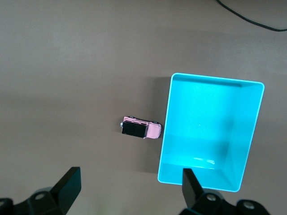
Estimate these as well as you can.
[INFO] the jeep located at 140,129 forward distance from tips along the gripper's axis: 34.5 cm
